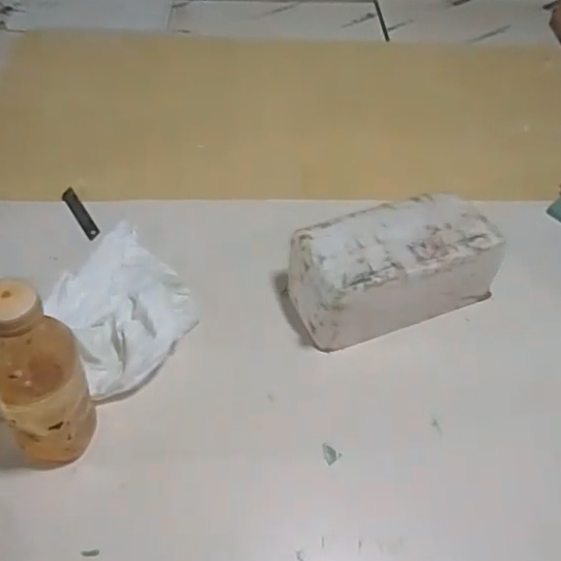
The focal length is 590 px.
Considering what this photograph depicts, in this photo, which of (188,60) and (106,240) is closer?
(106,240)

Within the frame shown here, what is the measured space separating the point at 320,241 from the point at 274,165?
26.4 centimetres

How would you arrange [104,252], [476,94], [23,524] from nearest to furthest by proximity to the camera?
[23,524]
[104,252]
[476,94]

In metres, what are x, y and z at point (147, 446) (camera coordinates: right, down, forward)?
(-0.129, 0.161, 0.573)

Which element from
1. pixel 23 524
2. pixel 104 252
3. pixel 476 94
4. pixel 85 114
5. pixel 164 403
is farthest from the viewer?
pixel 476 94

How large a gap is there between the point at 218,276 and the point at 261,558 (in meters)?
0.309

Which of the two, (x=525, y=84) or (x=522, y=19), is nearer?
(x=525, y=84)

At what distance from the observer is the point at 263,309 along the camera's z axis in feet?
2.210

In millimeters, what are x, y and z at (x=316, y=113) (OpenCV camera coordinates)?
(55, -257, 911)

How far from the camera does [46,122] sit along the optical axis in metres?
0.845

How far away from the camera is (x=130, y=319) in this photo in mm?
601

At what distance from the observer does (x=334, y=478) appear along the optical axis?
0.556 m

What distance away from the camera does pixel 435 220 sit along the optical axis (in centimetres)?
64.0

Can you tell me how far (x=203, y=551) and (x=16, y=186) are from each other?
0.530 meters

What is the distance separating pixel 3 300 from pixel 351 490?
1.143 ft

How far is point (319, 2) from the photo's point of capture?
1174 millimetres

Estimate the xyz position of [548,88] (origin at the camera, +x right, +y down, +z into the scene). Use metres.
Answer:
(0.452, -0.325, 1.002)

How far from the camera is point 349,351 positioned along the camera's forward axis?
0.643m

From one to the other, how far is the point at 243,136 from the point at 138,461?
49.0cm

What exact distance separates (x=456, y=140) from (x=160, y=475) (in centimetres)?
66.4

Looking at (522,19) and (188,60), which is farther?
(522,19)

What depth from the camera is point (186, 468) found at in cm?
56.3

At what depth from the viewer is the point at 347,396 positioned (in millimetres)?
621
